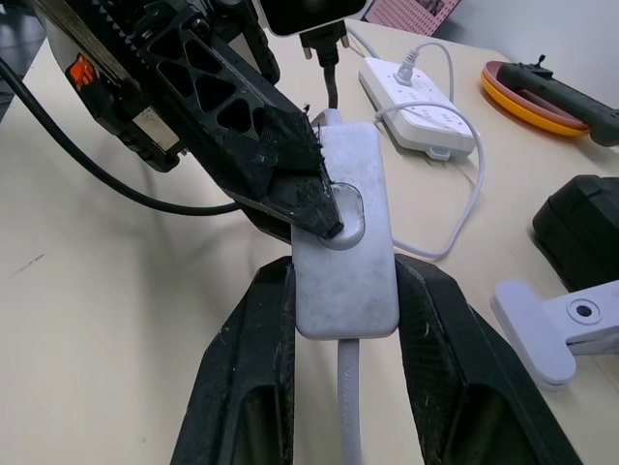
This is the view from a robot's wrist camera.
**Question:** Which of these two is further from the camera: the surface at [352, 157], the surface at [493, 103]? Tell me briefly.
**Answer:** The surface at [493, 103], by depth.

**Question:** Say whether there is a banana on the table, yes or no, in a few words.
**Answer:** No, there's no banana.

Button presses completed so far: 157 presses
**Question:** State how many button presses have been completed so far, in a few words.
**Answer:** 157 presses

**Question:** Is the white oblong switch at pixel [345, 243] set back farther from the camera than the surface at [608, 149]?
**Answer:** no

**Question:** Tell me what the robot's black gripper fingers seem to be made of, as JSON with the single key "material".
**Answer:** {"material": "plastic"}

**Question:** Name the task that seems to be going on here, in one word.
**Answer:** Pressing

